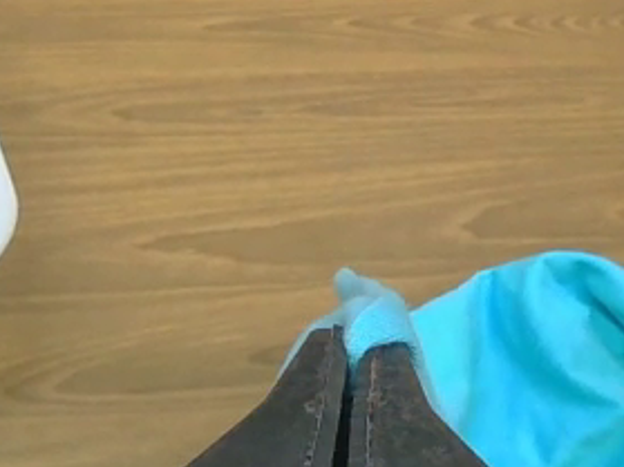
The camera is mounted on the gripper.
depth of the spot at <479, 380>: 0.422 m
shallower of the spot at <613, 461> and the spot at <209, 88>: the spot at <613, 461>
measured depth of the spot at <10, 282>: 0.459 m
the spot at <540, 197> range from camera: 0.546 m
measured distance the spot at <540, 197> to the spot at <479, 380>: 0.168 m
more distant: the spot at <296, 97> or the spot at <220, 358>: the spot at <296, 97>
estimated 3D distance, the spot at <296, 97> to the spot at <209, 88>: 0.054 m
